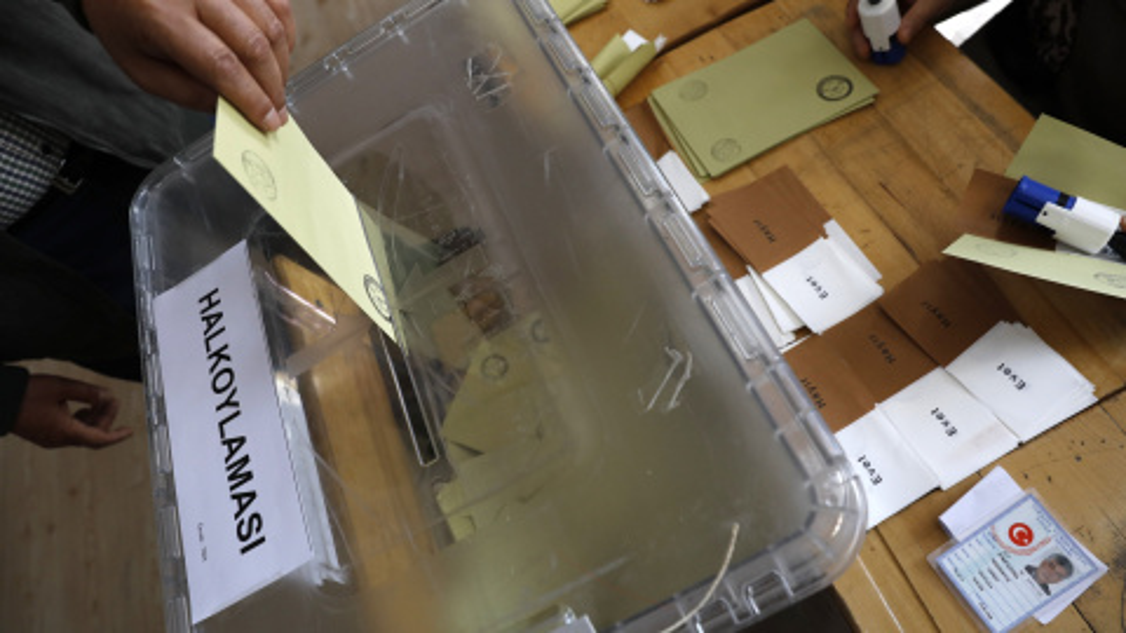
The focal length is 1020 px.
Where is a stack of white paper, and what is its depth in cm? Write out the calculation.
Position in the image: (1023, 380)
Edges: (962, 352), (1082, 409)
Size in pixels = sqrt((1082 - 962)^2 + (409 - 352)^2) = 133 px
True size ≈ 8.4 cm
Depth = focal length * true size / size in pixels = 1020 * 8.4 / 133 = 64.4 cm
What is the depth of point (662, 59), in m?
0.852
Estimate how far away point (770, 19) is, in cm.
84.0
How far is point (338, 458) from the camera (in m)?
0.596
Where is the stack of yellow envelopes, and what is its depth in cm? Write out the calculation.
Position in the image: (758, 99)
Edges: (665, 132), (852, 64)
Size in pixels = sqrt((852 - 665)^2 + (132 - 64)^2) = 199 px
True size ≈ 15.6 cm
Depth = focal length * true size / size in pixels = 1020 * 15.6 / 199 = 80.0 cm
